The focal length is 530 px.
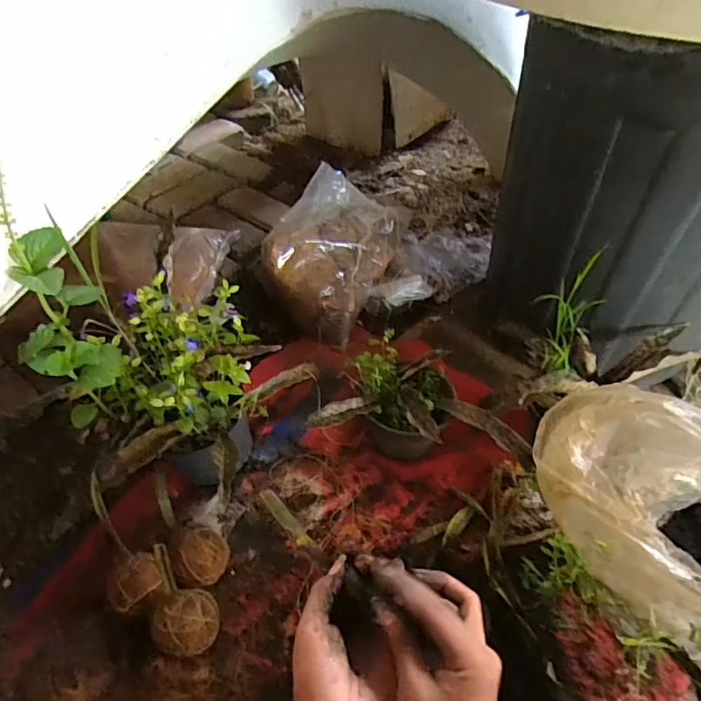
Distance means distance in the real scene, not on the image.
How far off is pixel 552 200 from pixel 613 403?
29.1cm

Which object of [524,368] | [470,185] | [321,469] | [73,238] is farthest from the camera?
[470,185]

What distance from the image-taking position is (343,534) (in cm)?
71.8

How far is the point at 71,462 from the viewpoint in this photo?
81.6cm

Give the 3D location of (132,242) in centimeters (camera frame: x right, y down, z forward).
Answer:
(-41.7, -20.5, 100.6)

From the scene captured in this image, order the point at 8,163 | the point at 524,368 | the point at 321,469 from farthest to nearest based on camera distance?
1. the point at 524,368
2. the point at 321,469
3. the point at 8,163

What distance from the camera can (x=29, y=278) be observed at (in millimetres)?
514

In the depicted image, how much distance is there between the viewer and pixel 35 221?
52.0 cm

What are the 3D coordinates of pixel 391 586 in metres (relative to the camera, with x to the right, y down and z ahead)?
(0.027, 0.158, 0.354)

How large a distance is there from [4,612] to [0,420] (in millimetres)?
295

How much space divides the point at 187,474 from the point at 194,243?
1.463ft

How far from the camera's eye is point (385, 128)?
4.658 ft

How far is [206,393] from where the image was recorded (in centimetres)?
66.3

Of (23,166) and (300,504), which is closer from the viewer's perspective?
(23,166)

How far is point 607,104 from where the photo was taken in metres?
0.594

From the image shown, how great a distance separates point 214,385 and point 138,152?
287 millimetres

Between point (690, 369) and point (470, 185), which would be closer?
point (690, 369)

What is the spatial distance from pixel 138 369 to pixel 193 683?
0.372 meters

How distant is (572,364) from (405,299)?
1.114ft

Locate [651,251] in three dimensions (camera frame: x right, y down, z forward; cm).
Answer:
(38.3, -12.6, 67.0)

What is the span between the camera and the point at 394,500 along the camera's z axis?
29.38 inches

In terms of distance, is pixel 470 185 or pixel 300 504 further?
pixel 470 185

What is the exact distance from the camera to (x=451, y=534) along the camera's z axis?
0.709 metres
